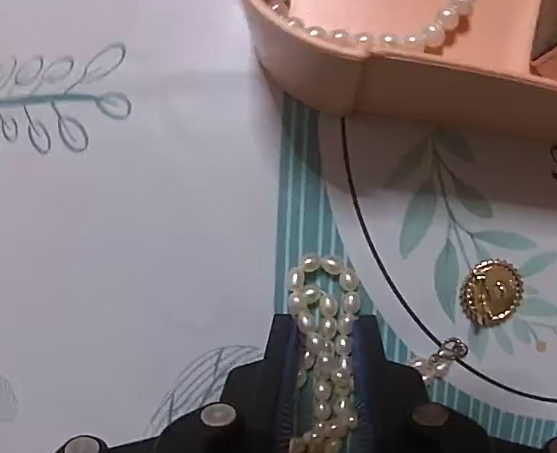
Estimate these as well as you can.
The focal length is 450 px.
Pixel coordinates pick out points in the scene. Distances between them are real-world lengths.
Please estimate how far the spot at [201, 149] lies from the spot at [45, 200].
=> 6.0 cm
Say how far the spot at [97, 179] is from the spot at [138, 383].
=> 6.9 cm
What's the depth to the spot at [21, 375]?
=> 14.4 cm
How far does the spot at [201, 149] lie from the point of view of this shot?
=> 14.1 cm
